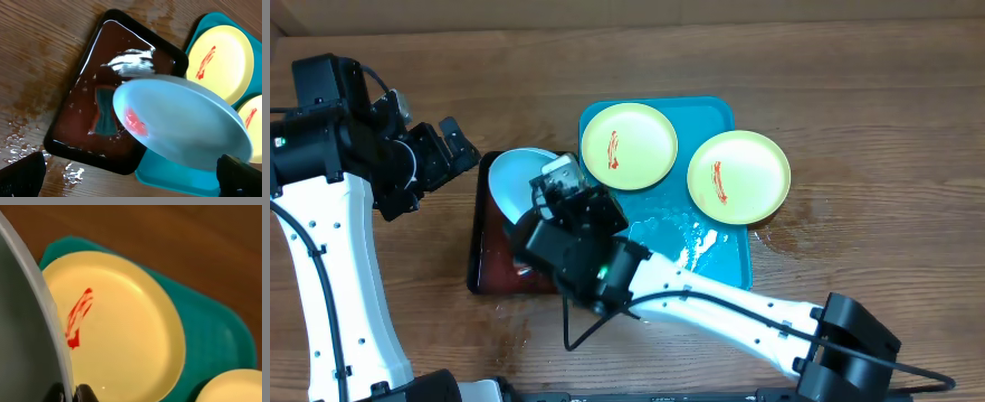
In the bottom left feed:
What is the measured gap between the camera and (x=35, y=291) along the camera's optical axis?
0.10 metres

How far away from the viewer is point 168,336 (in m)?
0.40

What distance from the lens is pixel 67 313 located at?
1.100 feet

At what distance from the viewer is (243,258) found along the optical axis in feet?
1.93

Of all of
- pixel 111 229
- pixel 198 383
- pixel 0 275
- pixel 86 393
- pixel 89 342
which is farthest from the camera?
pixel 111 229

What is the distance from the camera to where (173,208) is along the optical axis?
1.825 feet

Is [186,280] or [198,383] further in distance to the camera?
[186,280]

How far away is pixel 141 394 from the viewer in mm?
334

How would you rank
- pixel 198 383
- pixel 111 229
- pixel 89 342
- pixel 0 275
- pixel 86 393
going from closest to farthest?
1. pixel 86 393
2. pixel 0 275
3. pixel 89 342
4. pixel 198 383
5. pixel 111 229

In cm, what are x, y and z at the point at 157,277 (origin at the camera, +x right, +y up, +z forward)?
(3.6, 3.6, 43.9)

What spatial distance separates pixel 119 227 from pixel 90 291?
0.14 meters

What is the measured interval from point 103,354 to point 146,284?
0.12m

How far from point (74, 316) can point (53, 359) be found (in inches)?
9.10

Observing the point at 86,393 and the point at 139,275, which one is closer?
the point at 86,393

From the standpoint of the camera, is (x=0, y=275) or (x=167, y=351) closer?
(x=0, y=275)

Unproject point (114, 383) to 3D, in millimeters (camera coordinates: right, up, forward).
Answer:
(-19, -84, 323)

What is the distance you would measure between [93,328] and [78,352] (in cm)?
3.7

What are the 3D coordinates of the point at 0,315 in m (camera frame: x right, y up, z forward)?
(-0.052, -0.005, 0.114)

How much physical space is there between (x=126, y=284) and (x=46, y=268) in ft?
0.36

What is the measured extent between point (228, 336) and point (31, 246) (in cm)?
29.7

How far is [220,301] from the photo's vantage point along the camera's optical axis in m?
0.49

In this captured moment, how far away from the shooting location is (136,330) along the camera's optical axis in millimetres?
375

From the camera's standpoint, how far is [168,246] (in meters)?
0.50
